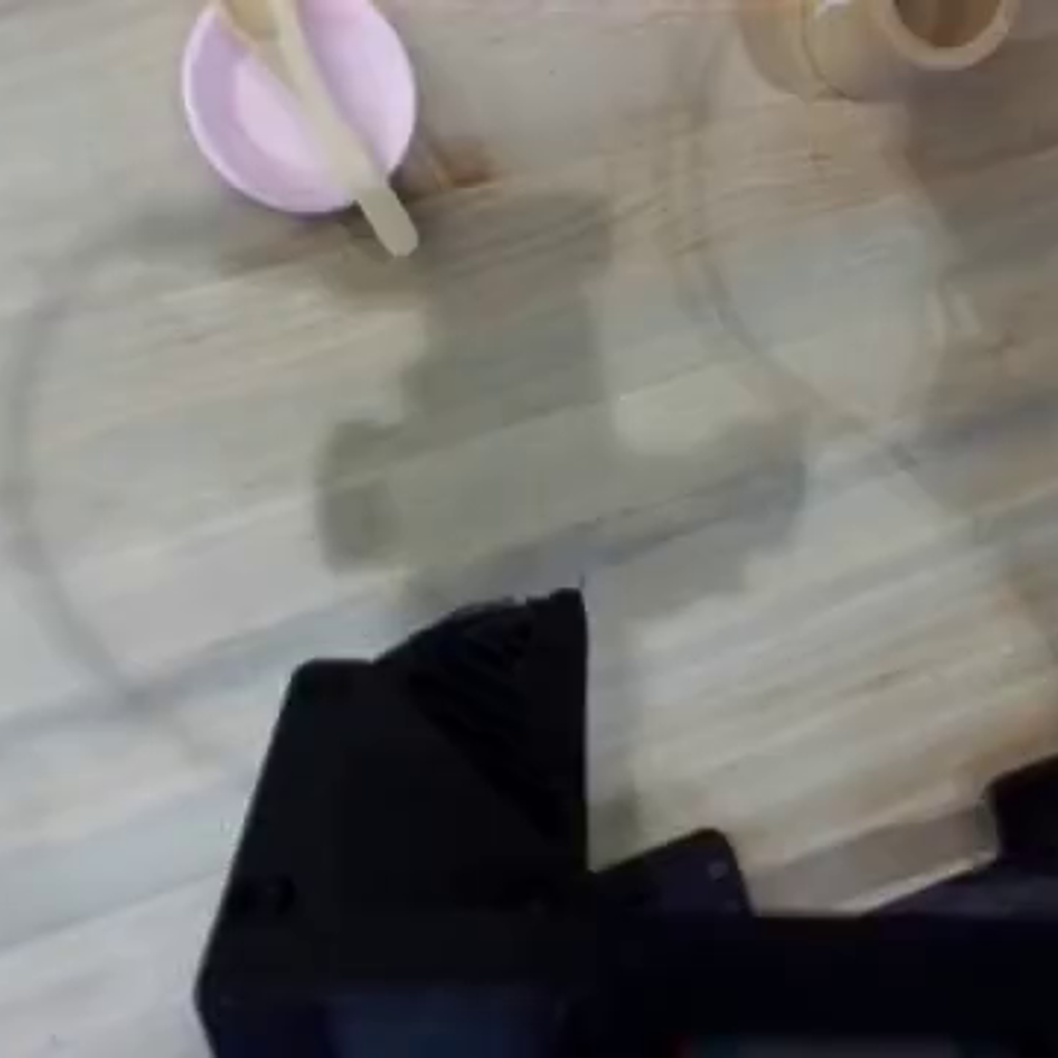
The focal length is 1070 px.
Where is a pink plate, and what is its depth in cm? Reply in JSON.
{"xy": [239, 107], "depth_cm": 37.5}
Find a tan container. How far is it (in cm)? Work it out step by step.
Location: (880, 42)
Edges: (806, 49), (994, 49)
Size in the image = 994 - 806 = 188 px
True size: about 7.2 cm
Depth = focal length * true size / size in the image = 1070 * 7.2 / 188 = 41.0 cm
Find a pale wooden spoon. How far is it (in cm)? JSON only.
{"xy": [333, 130], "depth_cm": 37.1}
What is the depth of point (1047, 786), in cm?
50.0
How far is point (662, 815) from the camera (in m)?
0.470
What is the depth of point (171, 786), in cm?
42.2
